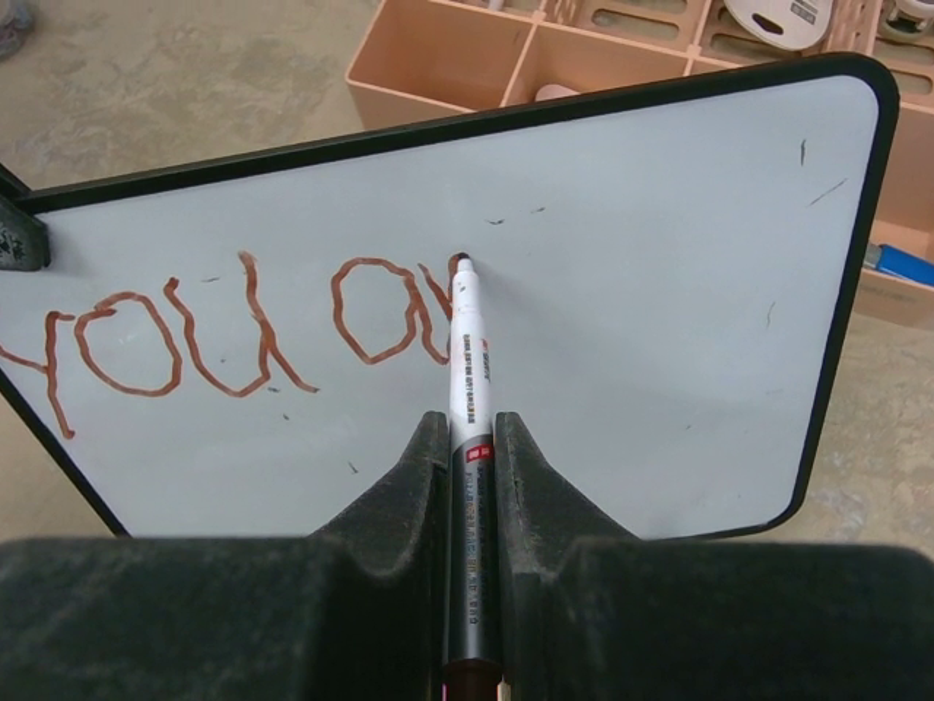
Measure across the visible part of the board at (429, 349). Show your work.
Physical size ≈ 29.4 cm
Opposite edges: (20, 413), (854, 283)
Size in pixels = sqrt((854 - 20)^2 + (413 - 283)^2) = 844 px
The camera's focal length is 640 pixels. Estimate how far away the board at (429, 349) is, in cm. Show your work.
Distance = focal length * physical size / size in pixels = 640 * 29.4 / 844 = 22.3 cm
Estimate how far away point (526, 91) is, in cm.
33.0
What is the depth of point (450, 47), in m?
0.351
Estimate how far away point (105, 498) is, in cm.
25.3
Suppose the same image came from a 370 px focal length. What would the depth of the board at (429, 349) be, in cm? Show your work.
Distance = focal length * physical size / size in pixels = 370 * 29.4 / 844 = 12.9 cm
